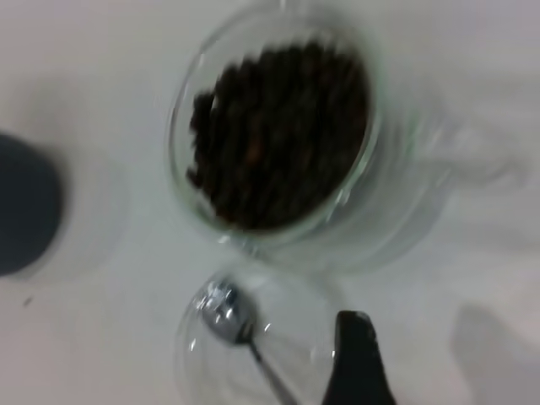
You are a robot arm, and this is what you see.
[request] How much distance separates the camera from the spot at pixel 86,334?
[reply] It's 12.4in away.
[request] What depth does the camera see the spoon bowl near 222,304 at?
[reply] It's about 10.8in away.
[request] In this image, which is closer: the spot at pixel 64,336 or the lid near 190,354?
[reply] The lid near 190,354 is the nearer one.
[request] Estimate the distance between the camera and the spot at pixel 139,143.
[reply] I'd say 12.7in.
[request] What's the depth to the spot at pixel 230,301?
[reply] Estimated at 10.7in.
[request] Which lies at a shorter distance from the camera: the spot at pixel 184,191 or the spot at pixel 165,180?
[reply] Going with the spot at pixel 184,191.
